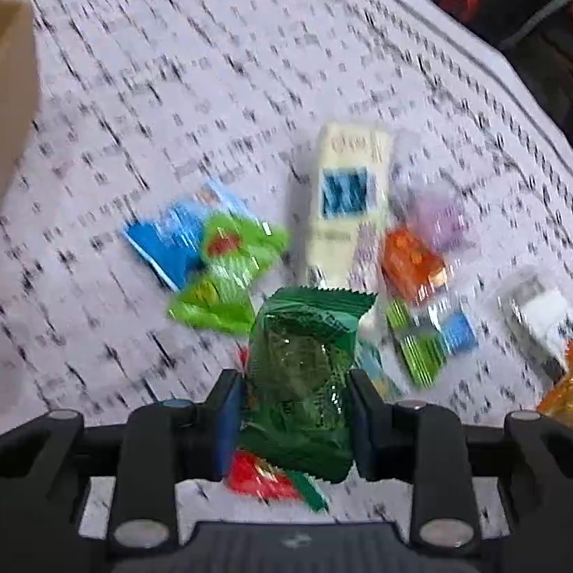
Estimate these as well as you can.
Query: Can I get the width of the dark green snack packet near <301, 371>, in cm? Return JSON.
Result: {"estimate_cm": 2.7}
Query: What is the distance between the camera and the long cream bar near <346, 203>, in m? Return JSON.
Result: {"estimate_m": 0.265}
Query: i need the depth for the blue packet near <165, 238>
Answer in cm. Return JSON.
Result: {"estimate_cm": 25.8}
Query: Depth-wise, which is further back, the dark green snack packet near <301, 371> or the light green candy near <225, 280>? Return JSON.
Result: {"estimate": "light green candy"}
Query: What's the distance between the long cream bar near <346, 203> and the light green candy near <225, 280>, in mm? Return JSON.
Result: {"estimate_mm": 74}
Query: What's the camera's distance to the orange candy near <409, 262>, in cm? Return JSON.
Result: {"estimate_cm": 27.1}
